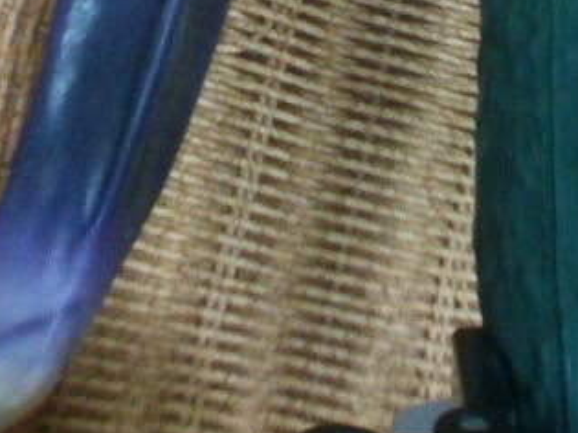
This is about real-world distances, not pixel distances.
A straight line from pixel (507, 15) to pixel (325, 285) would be 14.2 cm long.
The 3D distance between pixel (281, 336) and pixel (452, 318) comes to 4.5 cm.
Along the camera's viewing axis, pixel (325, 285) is 29.3 cm out.
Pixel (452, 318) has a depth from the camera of 28.9 cm.
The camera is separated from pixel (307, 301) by 29.2 cm.
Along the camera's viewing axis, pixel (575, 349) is 15.2 cm out.
